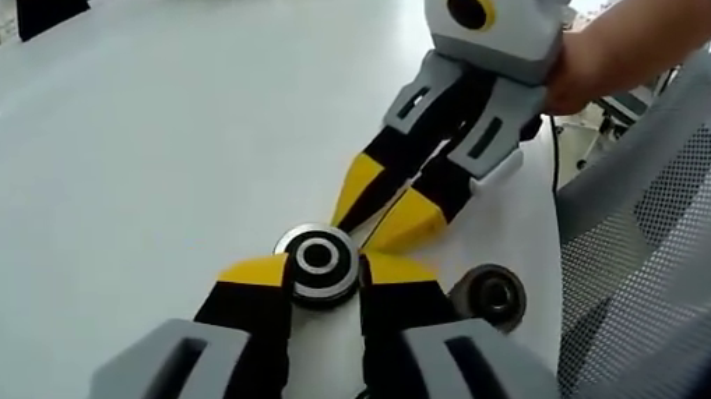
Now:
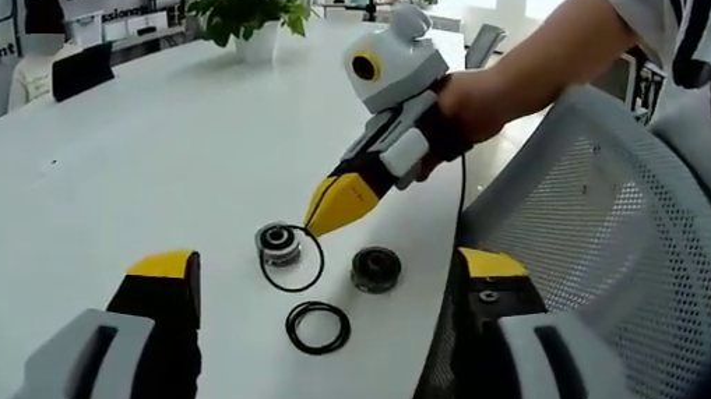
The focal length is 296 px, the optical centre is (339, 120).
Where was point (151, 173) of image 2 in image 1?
[106, 124]
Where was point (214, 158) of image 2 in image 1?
[198, 99]
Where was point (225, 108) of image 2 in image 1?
[217, 33]
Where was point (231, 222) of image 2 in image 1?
[224, 214]
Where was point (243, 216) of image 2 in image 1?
[245, 203]
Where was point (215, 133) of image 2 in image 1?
[202, 64]
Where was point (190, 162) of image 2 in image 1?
[163, 106]
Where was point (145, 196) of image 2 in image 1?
[93, 161]
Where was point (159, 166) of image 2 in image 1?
[119, 113]
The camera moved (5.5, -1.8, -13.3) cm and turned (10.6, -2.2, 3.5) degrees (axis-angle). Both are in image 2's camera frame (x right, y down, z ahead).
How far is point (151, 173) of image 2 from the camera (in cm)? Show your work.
Match in image 1: (106, 124)
Lens distortion: too large to triangulate
Estimated depth ≈ 34.9 cm
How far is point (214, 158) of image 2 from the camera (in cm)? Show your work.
Match in image 1: (198, 99)
Lens distortion: too large to triangulate
Estimated depth ≈ 39.5 cm
